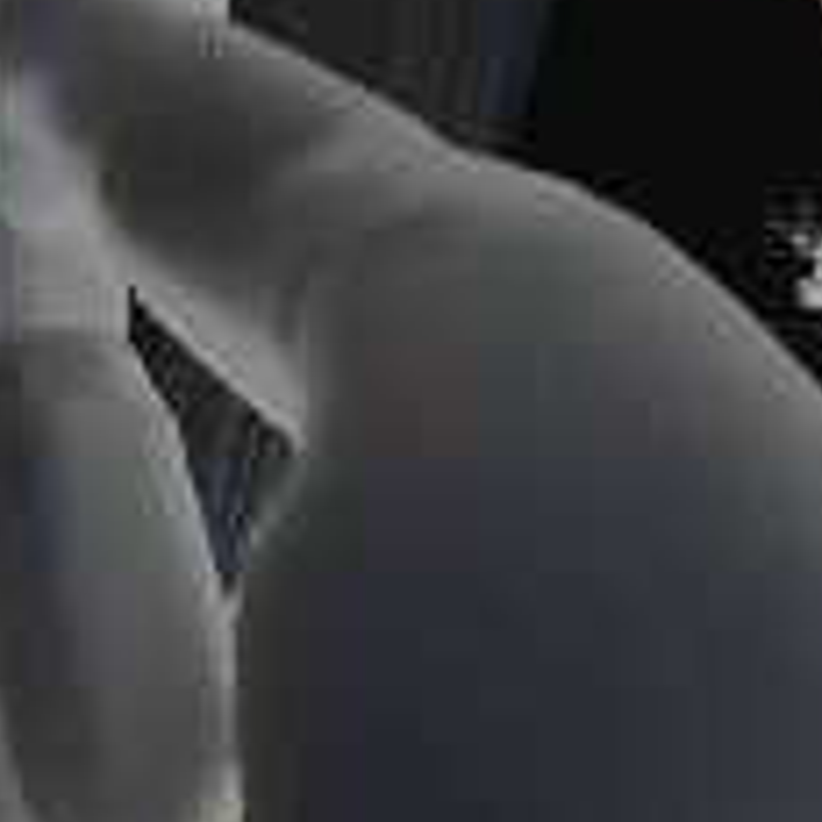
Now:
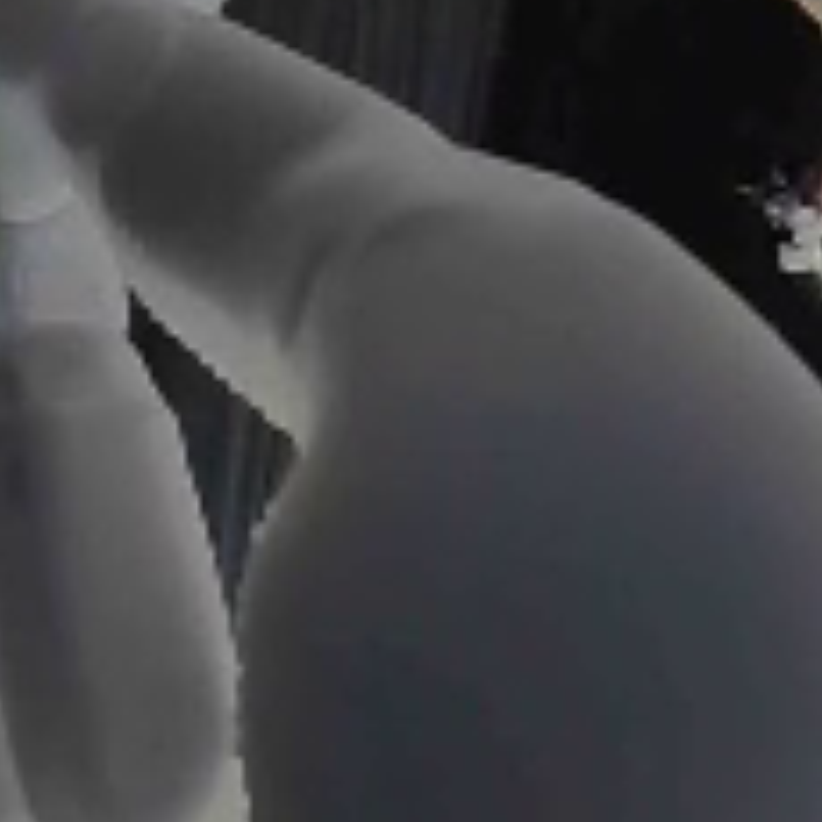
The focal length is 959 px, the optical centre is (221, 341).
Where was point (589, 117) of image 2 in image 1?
[625, 127]
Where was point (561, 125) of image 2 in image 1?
[596, 130]
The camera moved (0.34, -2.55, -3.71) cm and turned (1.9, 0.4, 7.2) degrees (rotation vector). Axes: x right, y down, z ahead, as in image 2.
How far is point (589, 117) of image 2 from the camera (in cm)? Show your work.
Match in image 1: (625, 127)
Lens distortion: too large to triangulate
Estimated depth ≈ 261.6 cm
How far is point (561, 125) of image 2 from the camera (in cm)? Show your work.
Match in image 1: (596, 130)
Lens distortion: too large to triangulate
Estimated depth ≈ 264.9 cm
